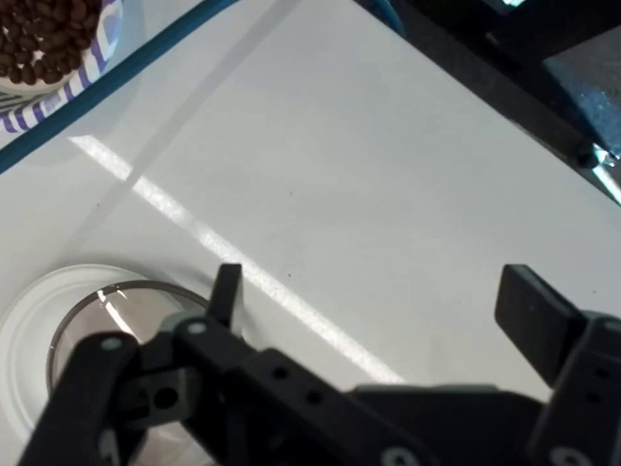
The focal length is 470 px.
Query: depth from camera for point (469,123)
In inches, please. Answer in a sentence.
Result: Point (469,123) has a depth from the camera of 10.8 inches.
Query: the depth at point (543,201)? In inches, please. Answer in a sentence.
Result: Point (543,201) appears at a camera distance of 11.0 inches.
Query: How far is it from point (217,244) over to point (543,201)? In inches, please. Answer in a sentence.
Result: A string stretched from point (217,244) to point (543,201) would measure 7.5 inches.
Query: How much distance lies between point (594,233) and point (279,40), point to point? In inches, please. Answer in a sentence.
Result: In the real scene, point (594,233) and point (279,40) are separated by 8.3 inches, point to point.
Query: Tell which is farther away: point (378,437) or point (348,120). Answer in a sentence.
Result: Of the pair point (378,437) and point (348,120), the one farther out is point (348,120).
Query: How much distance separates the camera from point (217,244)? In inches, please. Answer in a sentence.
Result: From the lens, point (217,244) is about 11.5 inches away.
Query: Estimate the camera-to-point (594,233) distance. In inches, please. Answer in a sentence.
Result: Measured from the camera, point (594,233) is 11.0 inches away.
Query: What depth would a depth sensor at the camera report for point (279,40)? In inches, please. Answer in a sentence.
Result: The distance between the lens and point (279,40) is 10.8 inches.
